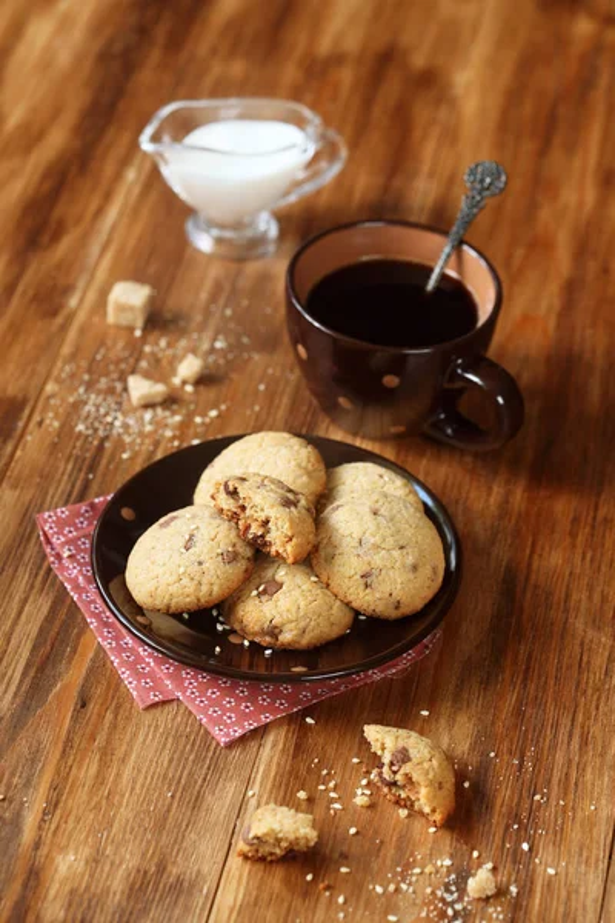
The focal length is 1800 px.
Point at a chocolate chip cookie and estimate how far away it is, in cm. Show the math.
Pixel: (378, 556)
Edges: (319, 519), (437, 591)
Size in pixels = √((437 - 319)² + (591 - 519)²) = 138 px
Actual size ≈ 6.2 cm
Depth = focal length × actual size / size in pixels = 1800 × 6.2 / 138 = 80.9 cm
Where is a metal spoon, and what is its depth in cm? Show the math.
Pixel: (469, 208)
Edges: (426, 291), (494, 160)
Size in pixels = √((494 - 426)² + (291 - 160)²) = 148 px
Actual size ≈ 7.6 cm
Depth = focal length × actual size / size in pixels = 1800 × 7.6 / 148 = 92.4 cm
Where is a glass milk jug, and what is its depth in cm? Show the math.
Pixel: (240, 166)
Edges: (160, 169), (345, 160)
Size in pixels = √((345 - 160)² + (169 - 160)²) = 185 px
Actual size ≈ 10.8 cm
Depth = focal length × actual size / size in pixels = 1800 × 10.8 / 185 = 105.1 cm
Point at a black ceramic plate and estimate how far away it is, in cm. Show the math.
Pixel: (203, 623)
Edges: (93, 543), (437, 623)
Size in pixels = √((437 - 93)² + (623 - 543)²) = 353 px
Actual size ≈ 15.9 cm
Depth = focal length × actual size / size in pixels = 1800 × 15.9 / 353 = 81.1 cm
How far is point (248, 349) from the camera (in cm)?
99.0
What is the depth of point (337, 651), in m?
0.80
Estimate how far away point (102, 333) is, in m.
1.00
